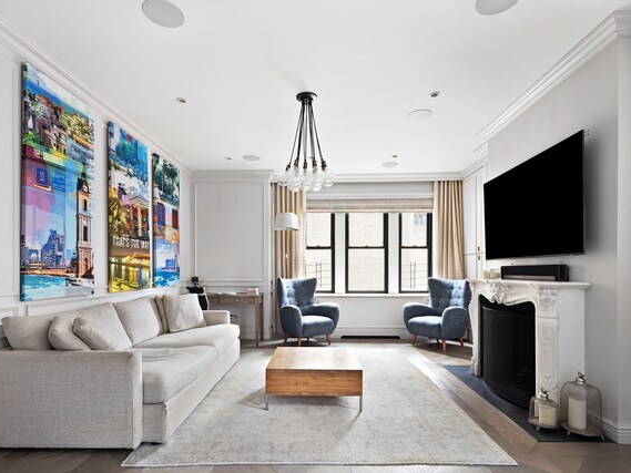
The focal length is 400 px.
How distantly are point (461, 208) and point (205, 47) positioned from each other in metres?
4.96

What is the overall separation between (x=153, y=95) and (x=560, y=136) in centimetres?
344

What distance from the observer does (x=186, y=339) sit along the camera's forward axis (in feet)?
12.4

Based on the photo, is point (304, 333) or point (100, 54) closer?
point (100, 54)

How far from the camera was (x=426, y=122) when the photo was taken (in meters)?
4.25

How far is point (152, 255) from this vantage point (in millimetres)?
4772

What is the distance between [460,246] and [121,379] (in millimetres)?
5397

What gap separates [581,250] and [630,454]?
1.26 metres

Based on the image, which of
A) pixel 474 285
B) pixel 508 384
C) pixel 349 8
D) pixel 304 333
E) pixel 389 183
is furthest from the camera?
pixel 389 183

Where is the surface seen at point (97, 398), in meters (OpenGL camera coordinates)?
(-1.34, -0.99, -2.41)

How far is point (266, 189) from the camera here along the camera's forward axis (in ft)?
20.7

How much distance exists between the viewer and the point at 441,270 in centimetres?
651

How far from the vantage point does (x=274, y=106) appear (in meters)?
3.80

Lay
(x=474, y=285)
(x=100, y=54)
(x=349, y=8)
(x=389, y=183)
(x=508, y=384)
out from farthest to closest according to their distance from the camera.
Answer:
(x=389, y=183) > (x=474, y=285) > (x=508, y=384) > (x=100, y=54) > (x=349, y=8)

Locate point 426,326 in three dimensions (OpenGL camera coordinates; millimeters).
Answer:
(1508, -1225, -5512)

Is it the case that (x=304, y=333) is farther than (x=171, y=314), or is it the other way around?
(x=304, y=333)

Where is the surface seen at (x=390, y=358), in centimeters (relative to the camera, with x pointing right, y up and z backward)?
(92, -150, -495)

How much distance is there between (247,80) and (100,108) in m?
1.51

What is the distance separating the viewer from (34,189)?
2.78 metres

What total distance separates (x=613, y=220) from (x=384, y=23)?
76.4 inches

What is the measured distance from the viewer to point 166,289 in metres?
5.30

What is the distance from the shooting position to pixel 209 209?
6.31 m

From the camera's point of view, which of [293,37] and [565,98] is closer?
[293,37]
